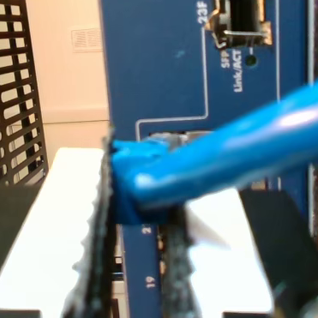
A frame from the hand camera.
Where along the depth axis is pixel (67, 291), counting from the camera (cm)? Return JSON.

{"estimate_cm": 6.9}

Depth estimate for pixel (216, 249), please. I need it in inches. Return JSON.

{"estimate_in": 3.1}

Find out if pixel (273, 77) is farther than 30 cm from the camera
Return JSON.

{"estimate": false}

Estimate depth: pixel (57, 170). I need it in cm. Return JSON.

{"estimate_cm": 10.0}

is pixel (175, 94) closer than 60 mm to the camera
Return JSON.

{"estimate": false}

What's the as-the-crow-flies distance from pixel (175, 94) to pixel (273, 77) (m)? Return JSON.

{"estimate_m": 0.022}

